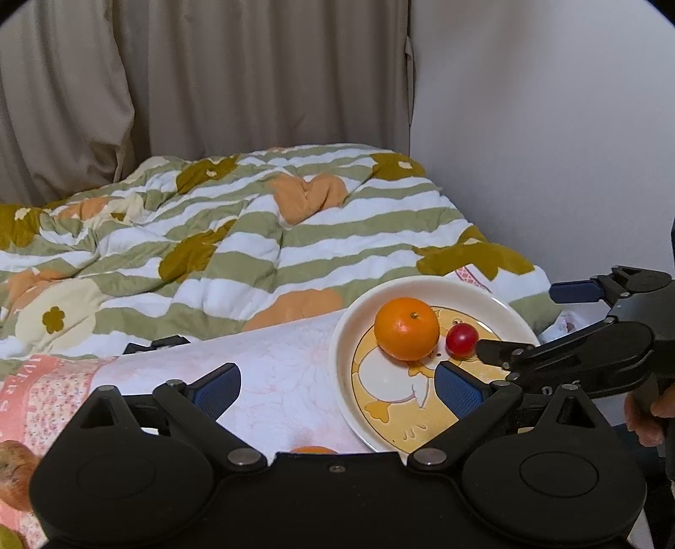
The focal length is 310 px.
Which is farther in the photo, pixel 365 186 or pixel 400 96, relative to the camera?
pixel 400 96

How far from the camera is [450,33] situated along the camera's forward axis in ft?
2.37

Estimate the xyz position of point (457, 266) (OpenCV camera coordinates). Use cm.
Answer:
(20.8, -4.8, 52.3)

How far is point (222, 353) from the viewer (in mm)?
296

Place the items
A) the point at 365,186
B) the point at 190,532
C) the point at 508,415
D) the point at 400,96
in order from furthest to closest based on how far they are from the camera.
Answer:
1. the point at 400,96
2. the point at 365,186
3. the point at 508,415
4. the point at 190,532

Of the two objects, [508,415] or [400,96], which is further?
[400,96]

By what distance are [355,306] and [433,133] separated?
102.4cm

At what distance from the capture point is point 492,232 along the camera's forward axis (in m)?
0.89

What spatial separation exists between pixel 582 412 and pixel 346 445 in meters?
0.19

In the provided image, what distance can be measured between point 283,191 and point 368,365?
24.50 inches

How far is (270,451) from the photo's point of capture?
0.739ft

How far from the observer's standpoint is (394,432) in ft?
0.77

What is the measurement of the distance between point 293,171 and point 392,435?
2.903ft

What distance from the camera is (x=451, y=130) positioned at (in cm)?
93.2

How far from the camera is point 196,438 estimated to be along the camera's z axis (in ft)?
0.22

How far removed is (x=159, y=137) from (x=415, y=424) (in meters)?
1.32

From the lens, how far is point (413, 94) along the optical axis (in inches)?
41.63

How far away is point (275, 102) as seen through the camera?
106.6cm

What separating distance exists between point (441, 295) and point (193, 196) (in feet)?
2.69

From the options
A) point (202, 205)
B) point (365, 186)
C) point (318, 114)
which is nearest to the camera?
point (202, 205)

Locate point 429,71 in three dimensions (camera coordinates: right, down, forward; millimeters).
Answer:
(333, -816, 911)

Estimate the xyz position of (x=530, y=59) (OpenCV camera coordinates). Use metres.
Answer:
(0.479, -0.585, 0.509)

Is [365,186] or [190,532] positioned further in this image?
[365,186]
